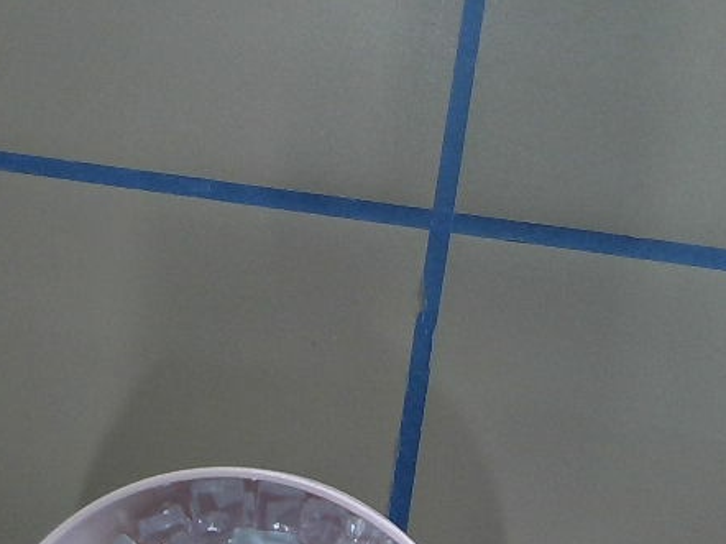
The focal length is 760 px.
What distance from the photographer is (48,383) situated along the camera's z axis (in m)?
0.378

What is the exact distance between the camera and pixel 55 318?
0.379m

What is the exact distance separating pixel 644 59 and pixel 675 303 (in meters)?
0.117

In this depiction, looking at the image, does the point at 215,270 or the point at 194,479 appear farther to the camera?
the point at 215,270

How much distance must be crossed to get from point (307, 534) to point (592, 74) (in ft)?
0.819

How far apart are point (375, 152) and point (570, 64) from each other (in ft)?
0.339

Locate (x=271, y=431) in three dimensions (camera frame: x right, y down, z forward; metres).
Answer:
(-0.045, 0.078, 0.370)

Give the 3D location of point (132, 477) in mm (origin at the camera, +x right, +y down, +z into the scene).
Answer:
(-114, 102, 373)

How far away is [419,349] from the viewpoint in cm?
36.8

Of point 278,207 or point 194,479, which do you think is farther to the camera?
point 278,207

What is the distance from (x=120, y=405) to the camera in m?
0.375

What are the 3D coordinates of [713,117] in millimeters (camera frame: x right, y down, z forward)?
(166, -73, 367)

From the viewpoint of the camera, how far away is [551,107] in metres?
0.371

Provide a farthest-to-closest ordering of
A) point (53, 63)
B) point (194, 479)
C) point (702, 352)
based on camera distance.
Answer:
point (53, 63)
point (702, 352)
point (194, 479)

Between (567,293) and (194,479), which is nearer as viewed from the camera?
(194,479)

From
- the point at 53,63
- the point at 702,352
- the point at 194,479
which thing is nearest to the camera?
the point at 194,479

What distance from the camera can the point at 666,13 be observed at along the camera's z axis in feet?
1.216

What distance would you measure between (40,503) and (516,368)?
244 millimetres

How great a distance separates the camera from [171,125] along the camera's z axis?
1.253 ft

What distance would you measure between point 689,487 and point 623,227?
0.403 feet

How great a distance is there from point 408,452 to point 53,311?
0.191 meters

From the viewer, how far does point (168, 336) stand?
0.376 m

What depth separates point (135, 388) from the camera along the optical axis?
375 mm
